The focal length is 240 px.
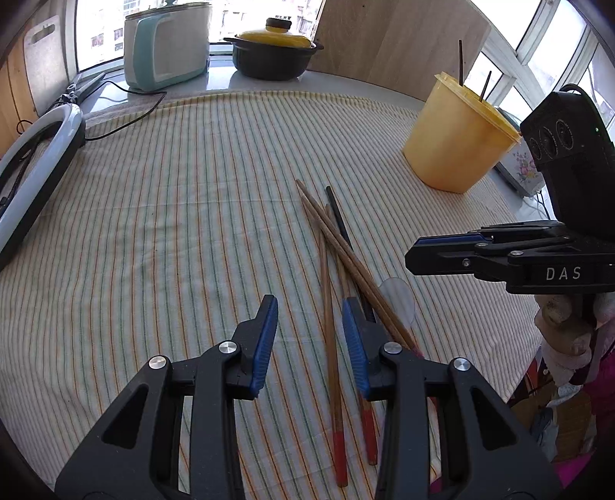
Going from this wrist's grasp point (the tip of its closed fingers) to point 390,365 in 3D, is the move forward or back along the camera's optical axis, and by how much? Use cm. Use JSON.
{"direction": "back", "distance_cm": 6.1}

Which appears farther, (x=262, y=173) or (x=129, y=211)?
(x=262, y=173)

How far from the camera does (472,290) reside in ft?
0.71

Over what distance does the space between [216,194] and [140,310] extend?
0.379ft

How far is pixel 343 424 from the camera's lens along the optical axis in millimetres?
125

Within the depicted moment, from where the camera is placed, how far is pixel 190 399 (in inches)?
4.29

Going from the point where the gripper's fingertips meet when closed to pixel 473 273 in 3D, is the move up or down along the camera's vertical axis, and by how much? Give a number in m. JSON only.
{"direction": "up", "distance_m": 0.018}

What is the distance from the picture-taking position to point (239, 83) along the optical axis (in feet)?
1.08

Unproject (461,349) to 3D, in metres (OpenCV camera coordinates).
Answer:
(0.148, 0.102, 0.176)

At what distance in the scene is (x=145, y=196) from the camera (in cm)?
17.1

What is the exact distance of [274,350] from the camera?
14.3cm

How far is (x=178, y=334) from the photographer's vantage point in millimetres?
128

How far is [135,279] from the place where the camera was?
13.6cm

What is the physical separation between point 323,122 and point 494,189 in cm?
40.5

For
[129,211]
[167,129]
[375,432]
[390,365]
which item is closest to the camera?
[390,365]

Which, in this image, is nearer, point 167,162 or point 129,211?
point 129,211

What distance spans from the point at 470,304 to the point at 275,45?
463mm

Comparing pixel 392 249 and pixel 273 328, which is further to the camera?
pixel 392 249

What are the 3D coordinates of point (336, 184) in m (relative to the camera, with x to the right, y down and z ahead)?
(0.030, -0.061, 0.240)

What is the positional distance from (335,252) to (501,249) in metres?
0.13

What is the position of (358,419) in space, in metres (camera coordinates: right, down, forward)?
(0.035, 0.123, 0.129)

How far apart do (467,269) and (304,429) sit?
5.53 inches

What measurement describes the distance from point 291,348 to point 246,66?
1.452ft

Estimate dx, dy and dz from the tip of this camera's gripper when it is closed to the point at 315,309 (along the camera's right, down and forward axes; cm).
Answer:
(0.5, 1.3, 3.5)

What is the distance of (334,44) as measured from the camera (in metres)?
0.40

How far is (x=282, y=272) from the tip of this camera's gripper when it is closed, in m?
0.05

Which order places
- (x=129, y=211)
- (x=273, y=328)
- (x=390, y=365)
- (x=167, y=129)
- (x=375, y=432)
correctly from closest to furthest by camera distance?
(x=390, y=365) → (x=273, y=328) → (x=375, y=432) → (x=129, y=211) → (x=167, y=129)
